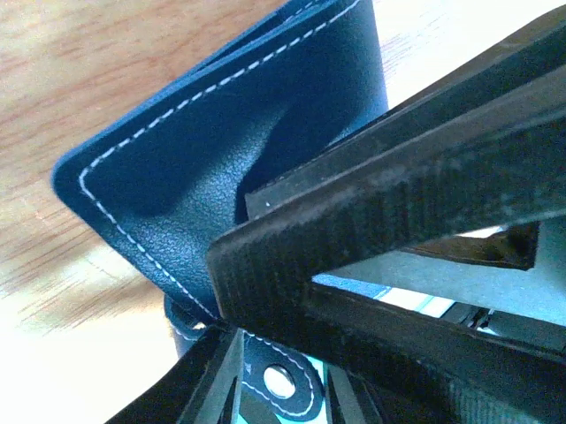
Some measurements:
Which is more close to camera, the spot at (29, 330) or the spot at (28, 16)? the spot at (28, 16)
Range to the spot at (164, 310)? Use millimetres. 98mm
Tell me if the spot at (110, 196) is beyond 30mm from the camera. yes
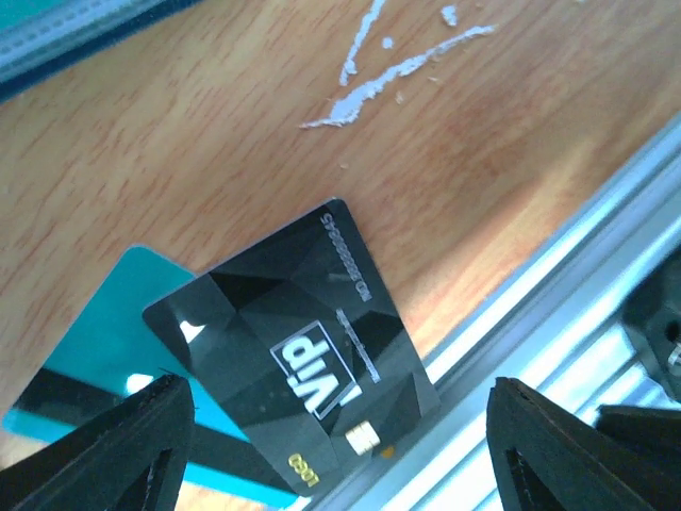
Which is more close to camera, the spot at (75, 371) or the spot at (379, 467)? the spot at (75, 371)
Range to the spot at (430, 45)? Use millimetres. 94mm
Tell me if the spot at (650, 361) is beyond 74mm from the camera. yes
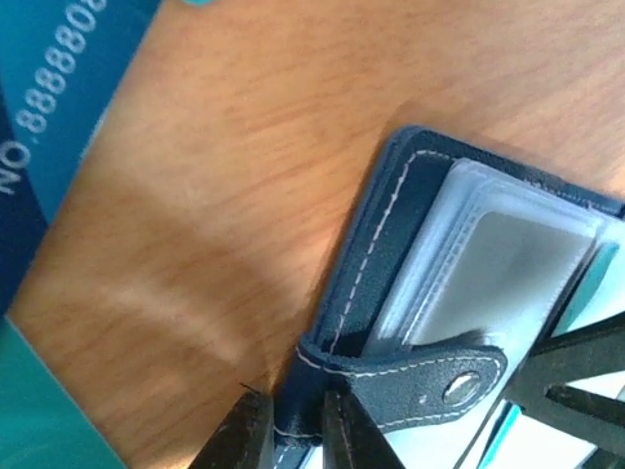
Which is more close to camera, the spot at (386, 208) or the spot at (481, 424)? the spot at (386, 208)
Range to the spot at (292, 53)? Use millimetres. 67mm
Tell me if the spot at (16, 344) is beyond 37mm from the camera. yes
